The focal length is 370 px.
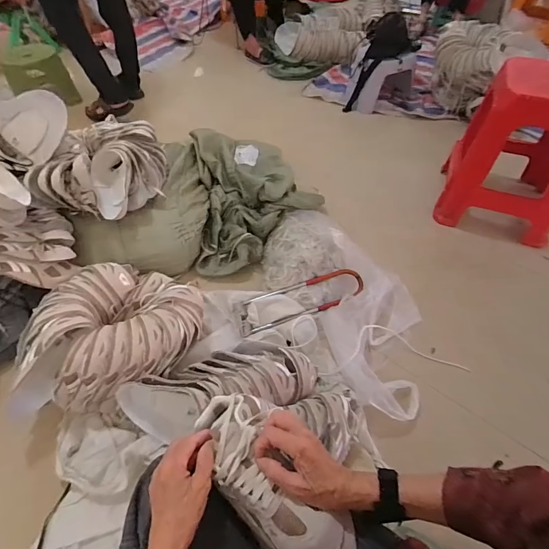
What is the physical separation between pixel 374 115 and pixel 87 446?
1.63 metres

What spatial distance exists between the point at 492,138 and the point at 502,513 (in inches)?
40.15

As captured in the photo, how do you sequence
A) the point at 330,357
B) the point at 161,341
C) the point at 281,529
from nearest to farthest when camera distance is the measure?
the point at 281,529 → the point at 161,341 → the point at 330,357

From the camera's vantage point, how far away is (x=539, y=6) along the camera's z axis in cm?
165.3

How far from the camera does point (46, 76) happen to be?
167.9 cm

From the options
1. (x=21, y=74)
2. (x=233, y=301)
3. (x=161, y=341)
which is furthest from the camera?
(x=21, y=74)

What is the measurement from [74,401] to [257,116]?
1.59 metres

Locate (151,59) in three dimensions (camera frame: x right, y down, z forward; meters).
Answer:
(-0.666, -1.161, 2.019)

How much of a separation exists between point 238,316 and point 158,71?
1.57 metres

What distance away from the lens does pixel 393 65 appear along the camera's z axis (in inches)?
60.46

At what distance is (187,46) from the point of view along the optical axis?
7.013 feet

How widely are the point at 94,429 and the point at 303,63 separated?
192.7cm

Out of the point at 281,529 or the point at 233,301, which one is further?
the point at 233,301

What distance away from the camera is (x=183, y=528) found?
40.4cm

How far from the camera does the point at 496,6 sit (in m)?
1.87

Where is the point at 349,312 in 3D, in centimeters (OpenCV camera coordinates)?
(21.3, 10.8, 105.0)

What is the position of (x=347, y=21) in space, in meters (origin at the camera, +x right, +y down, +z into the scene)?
(0.411, -1.419, 2.056)

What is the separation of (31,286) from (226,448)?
84.1cm

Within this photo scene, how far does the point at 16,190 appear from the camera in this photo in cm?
104.4

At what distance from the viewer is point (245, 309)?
1106 millimetres

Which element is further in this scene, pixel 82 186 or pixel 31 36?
pixel 31 36

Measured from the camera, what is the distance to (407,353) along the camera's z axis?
1067 mm
